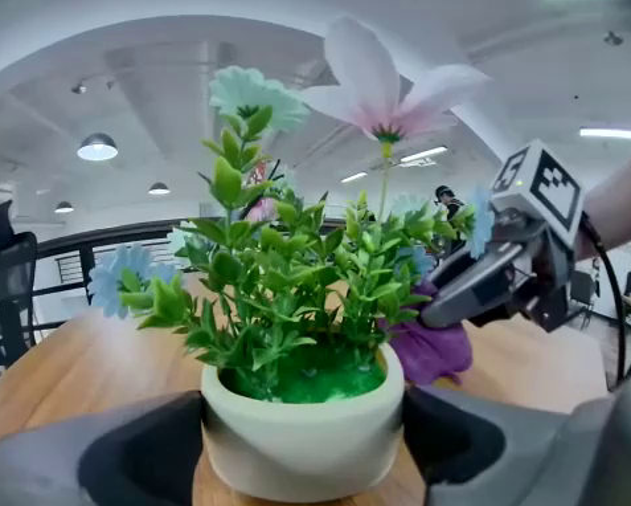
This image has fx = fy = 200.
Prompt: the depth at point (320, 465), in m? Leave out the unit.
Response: 0.057

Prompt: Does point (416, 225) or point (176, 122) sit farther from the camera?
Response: point (176, 122)

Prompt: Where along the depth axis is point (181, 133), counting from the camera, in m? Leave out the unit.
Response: 3.595

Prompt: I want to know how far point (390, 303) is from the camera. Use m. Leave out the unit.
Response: 0.107

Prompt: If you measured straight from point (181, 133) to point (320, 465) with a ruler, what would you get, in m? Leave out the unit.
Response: 5.322

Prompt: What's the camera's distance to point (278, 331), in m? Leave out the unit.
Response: 0.088

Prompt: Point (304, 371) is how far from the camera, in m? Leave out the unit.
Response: 0.091

